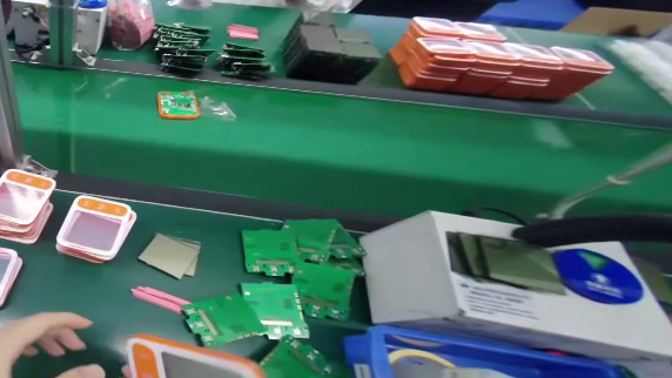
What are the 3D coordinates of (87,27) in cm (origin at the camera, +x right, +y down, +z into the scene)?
(-34.4, -36.8, 54.8)

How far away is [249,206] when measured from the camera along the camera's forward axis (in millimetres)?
529

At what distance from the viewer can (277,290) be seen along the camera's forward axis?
467 mm

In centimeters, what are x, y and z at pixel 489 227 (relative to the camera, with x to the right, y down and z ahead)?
(12.1, 4.9, 51.4)

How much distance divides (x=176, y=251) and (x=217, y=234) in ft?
0.204

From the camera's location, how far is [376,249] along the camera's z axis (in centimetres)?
54.4

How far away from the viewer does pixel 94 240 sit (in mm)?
322

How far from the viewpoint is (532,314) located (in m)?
0.469

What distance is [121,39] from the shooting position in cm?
63.4

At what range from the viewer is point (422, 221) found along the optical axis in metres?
0.499

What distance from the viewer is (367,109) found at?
79.9 cm

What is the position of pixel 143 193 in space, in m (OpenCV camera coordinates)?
(-0.199, 0.007, 0.450)

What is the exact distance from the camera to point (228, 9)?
0.953 m
